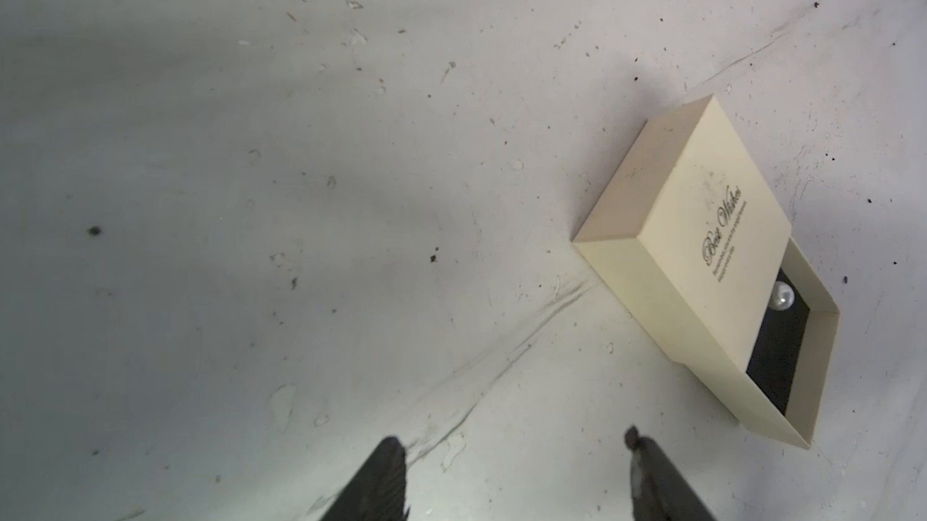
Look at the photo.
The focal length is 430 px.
Prompt: How big is the gap between the gripper tips and the box near column 683, row 236? Use metres. Number only.
Response: 0.101

